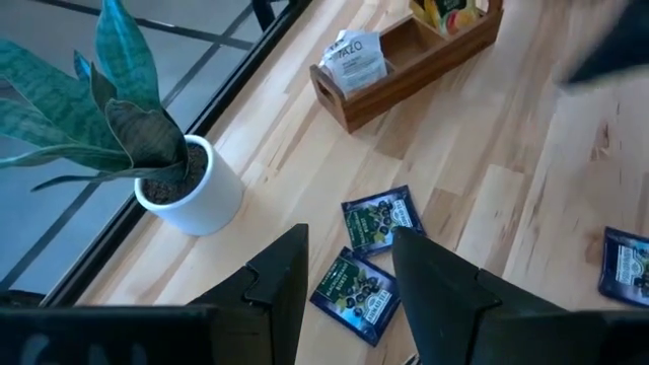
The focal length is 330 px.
From the camera, how far is the white sachet? 0.386 metres
open gripper how much for the white sachet? 0.075 metres
